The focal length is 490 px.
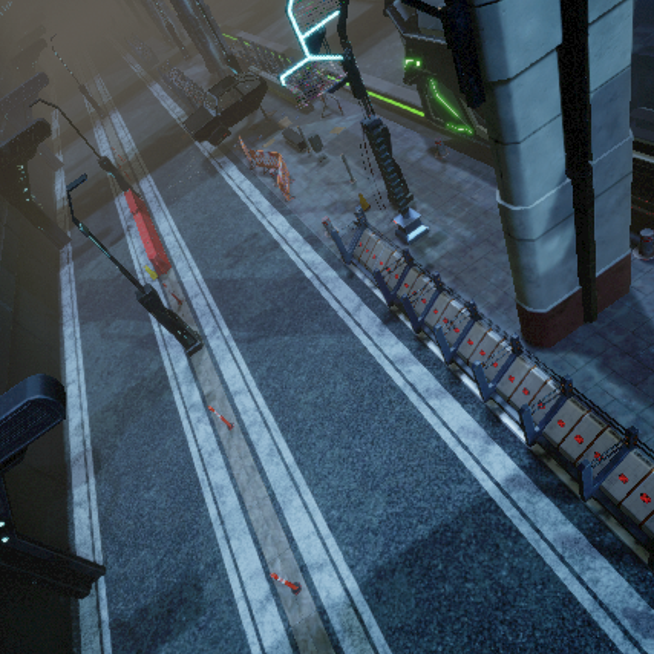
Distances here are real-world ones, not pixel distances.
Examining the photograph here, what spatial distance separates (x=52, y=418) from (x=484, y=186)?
12.0 meters

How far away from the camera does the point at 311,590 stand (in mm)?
8898

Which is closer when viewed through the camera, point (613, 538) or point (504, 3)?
point (504, 3)

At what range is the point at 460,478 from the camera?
910cm

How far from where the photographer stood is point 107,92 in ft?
132

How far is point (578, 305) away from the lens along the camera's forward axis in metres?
9.46

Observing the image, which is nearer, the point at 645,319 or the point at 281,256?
the point at 645,319

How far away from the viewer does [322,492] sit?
32.8 feet

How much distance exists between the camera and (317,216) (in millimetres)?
16240

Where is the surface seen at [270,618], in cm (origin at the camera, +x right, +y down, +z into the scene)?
(-105, 528, 885)

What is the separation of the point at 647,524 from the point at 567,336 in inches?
151

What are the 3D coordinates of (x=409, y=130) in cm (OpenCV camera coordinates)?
(283, -684, 1722)

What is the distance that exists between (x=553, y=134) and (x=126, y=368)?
1330cm

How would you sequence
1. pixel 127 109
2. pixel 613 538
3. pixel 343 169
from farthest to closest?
pixel 127 109 → pixel 343 169 → pixel 613 538

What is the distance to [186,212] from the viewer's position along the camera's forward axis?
20429 millimetres

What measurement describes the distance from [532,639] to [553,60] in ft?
26.0

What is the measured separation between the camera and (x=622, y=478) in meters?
7.63

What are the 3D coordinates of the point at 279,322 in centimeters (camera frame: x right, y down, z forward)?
(-137, -14, 1374)

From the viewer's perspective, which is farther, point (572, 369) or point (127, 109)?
point (127, 109)

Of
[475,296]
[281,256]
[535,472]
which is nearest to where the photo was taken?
[535,472]

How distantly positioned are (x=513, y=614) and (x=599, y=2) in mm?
8353

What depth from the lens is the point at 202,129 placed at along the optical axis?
67.8ft

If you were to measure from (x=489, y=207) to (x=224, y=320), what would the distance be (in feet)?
26.8
